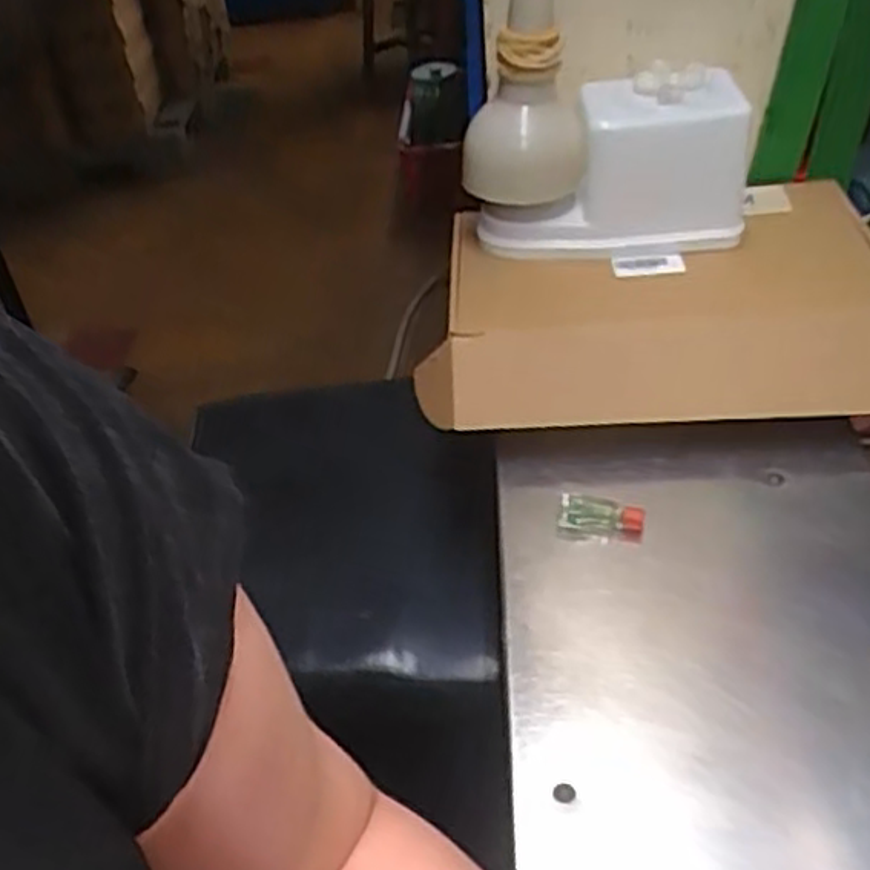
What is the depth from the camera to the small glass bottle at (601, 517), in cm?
60.8
